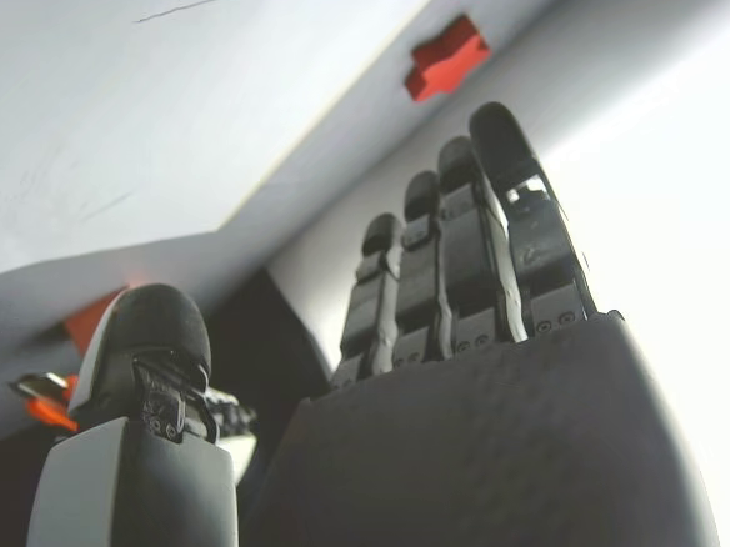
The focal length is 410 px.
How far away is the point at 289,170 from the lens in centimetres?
31.5

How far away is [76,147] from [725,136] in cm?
39.8

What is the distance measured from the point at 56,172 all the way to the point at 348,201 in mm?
289

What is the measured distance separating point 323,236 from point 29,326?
0.272 meters

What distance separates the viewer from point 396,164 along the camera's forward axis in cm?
40.7

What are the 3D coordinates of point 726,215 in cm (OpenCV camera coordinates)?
(27.9, -4.5, 30.2)

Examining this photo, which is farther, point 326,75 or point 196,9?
point 326,75

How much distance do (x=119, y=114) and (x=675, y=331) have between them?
16.88 inches

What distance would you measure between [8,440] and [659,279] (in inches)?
32.29

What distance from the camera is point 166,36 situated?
150 mm

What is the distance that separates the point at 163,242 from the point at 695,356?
452 mm

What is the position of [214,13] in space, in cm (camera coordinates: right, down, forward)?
(-5.2, -9.1, 15.2)

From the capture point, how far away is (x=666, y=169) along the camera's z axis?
0.314 meters

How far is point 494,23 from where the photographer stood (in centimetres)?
28.8

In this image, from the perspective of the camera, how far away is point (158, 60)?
158mm

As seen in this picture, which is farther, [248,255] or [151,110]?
[248,255]

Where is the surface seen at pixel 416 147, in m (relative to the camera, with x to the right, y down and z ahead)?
(0.049, -0.118, 0.393)

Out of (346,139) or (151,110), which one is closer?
(151,110)

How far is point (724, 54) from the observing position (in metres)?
0.274

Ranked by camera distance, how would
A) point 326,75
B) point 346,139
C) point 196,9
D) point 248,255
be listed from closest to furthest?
point 196,9
point 326,75
point 346,139
point 248,255

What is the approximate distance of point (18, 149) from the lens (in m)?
0.159

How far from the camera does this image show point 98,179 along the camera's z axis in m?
0.202

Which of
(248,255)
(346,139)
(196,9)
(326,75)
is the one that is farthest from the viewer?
(248,255)
